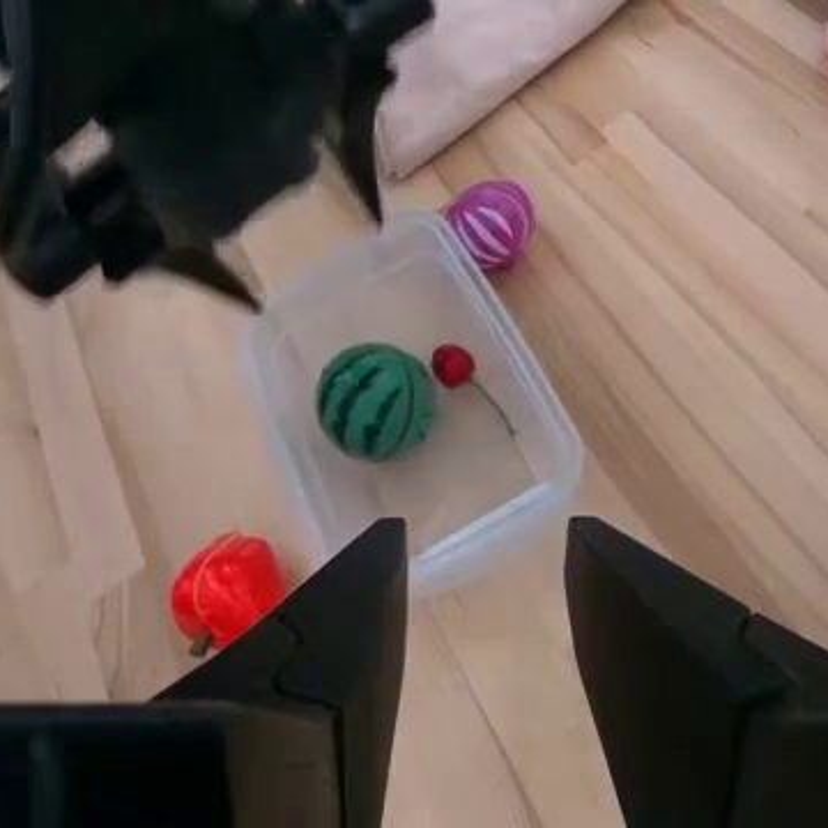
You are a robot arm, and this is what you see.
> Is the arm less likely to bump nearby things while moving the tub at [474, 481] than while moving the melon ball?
no
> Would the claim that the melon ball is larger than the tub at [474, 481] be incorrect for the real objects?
yes
